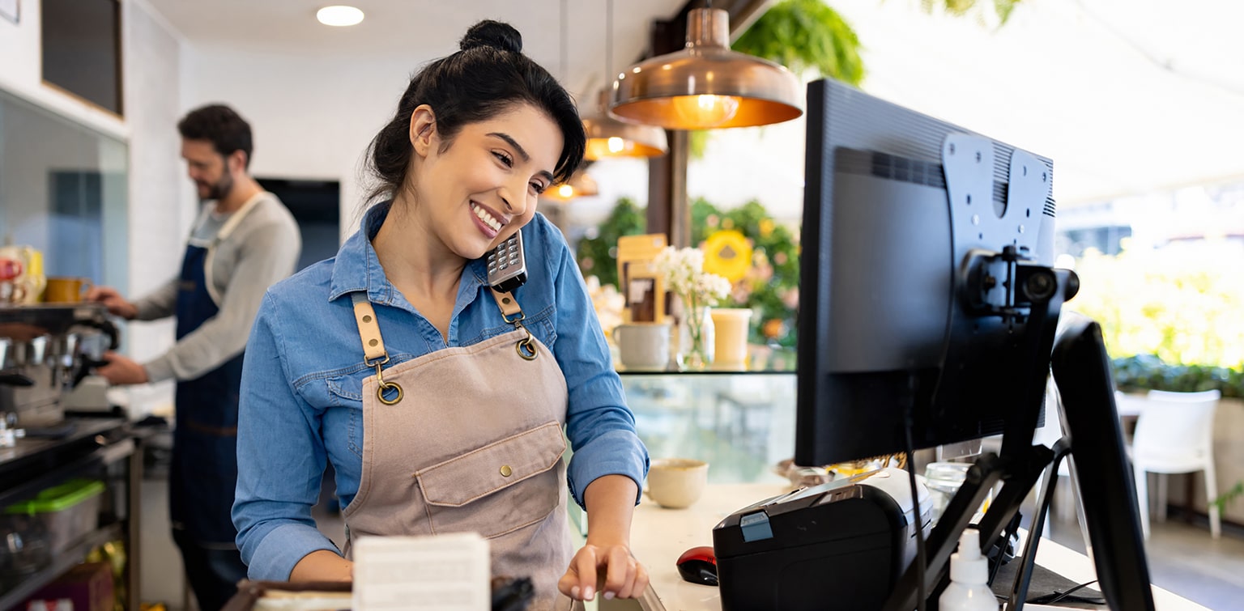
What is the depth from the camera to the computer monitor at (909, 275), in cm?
81.7
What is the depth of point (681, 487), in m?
1.651
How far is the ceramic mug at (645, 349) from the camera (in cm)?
234.8
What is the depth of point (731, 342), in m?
2.641
